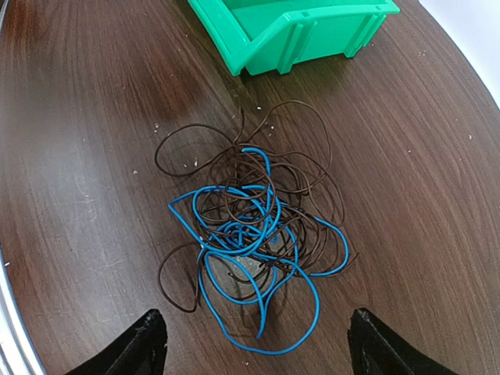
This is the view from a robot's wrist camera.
pre-approach end effector alignment for the green bin near (333, 31) - 7.2cm right, 13.4cm up
the green bin near (333, 31) z distance from camera - 21.1cm
